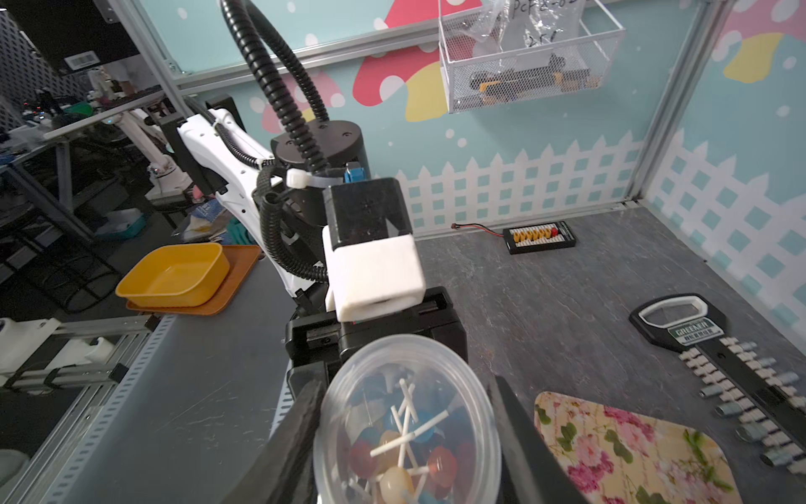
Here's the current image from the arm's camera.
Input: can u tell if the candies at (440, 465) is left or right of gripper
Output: right
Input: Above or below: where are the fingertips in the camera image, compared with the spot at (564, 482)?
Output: above
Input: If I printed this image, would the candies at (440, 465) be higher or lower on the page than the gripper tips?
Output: lower
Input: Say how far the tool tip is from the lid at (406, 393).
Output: 0.7 centimetres
